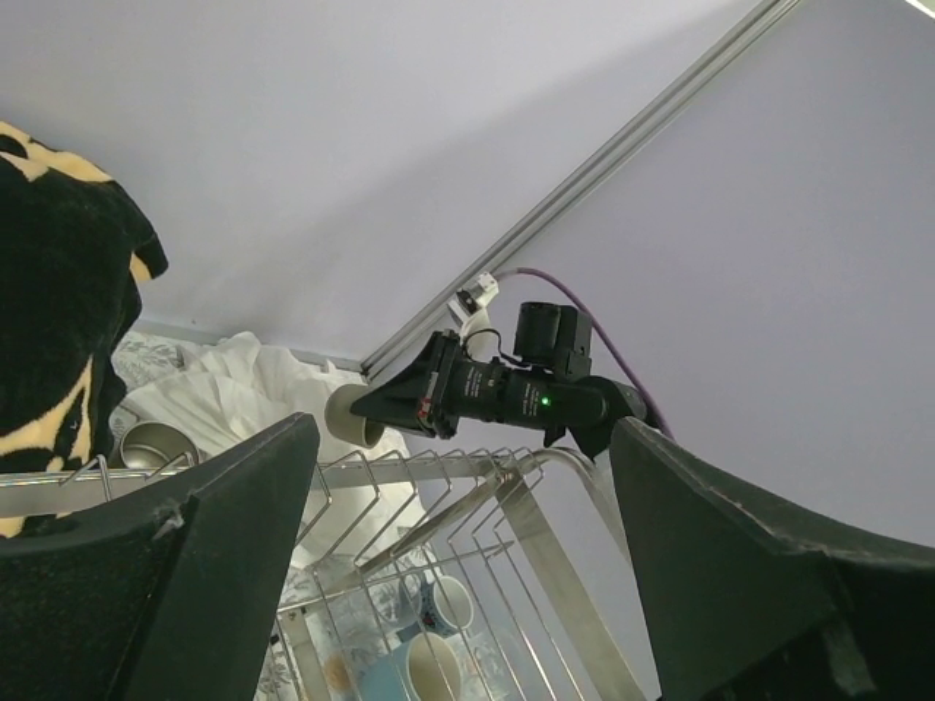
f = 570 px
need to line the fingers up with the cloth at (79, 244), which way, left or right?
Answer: left
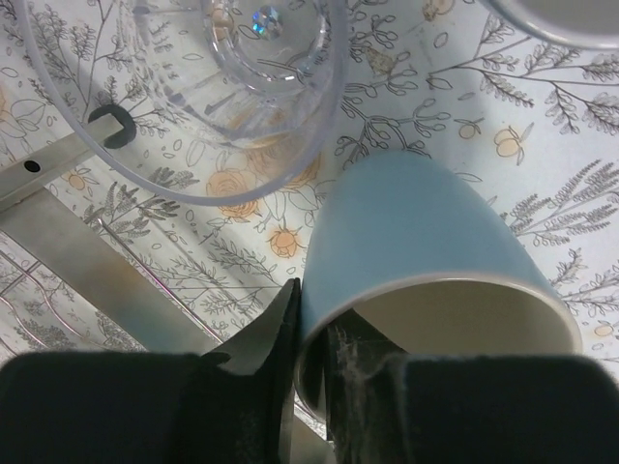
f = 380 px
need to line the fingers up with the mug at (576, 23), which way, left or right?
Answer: right
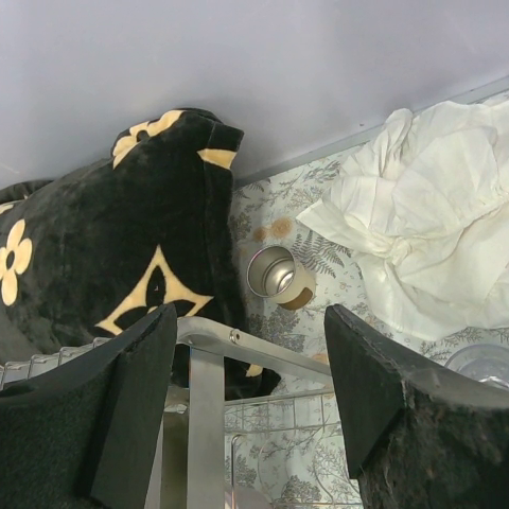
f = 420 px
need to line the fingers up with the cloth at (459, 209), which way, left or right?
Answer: right
